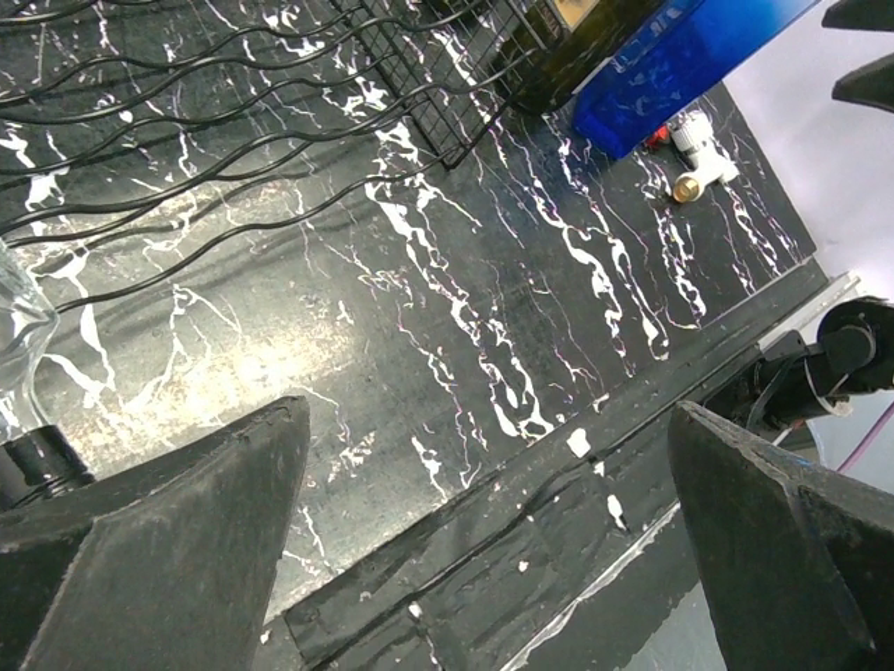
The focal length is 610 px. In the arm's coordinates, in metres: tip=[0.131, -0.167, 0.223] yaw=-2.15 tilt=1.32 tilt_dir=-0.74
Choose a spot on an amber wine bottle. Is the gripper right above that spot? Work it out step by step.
Amber wine bottle: at (570, 34)
Where the gripper would land: (274, 509)
Offset right in the image ≈ 0.146 m
Offset up in the image ≈ 0.344 m
Image right, in the arm's axes = (cos(yaw), sin(yaw)) = (cos(-2.15), sin(-2.15)) = (-0.547, -0.837)
Image up, in the arm's axes = (-sin(yaw), cos(yaw)) = (0.837, -0.547)
Move = offset right * image right + offset up * image up = 0.146 * (-0.547, -0.837) + 0.344 * (0.837, -0.547) = (0.208, -0.310) m
Target = tip + move = (0.131, -0.167) + (0.208, -0.310) = (0.339, -0.477) m
Distance to move = sqrt(0.208^2 + (-0.310)^2) = 0.373 m
Lined up (within 0.02 m)? 0.373 >= 0.02, so no
